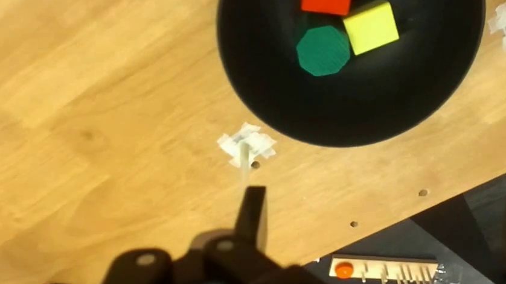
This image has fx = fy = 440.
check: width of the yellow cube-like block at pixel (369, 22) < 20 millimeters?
no
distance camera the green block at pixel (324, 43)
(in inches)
It's 12.3 inches away.
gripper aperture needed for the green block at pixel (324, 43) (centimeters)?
Best guess: 3.7 centimeters.
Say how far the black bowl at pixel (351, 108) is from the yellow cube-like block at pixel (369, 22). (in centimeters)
Somewhere around 7.0 centimeters.
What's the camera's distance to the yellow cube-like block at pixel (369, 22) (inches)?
Roughly 12.4 inches.
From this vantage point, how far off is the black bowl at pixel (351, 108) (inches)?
I'd say 13.9 inches.
